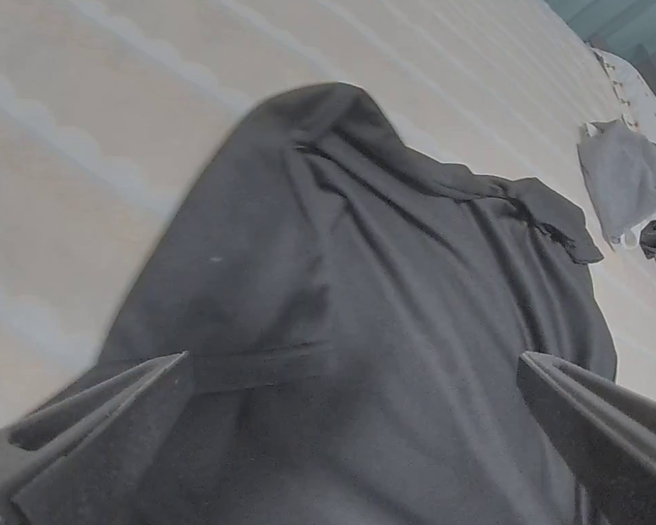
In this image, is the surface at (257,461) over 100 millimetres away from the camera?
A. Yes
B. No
A
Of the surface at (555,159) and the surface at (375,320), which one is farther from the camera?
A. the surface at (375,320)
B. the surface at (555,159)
B
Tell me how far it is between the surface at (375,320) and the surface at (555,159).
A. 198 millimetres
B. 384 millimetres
B
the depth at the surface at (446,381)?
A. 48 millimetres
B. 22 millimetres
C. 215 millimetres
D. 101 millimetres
C
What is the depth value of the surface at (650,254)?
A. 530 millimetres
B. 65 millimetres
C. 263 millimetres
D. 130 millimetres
A
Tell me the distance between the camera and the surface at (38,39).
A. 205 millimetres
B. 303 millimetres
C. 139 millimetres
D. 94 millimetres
C
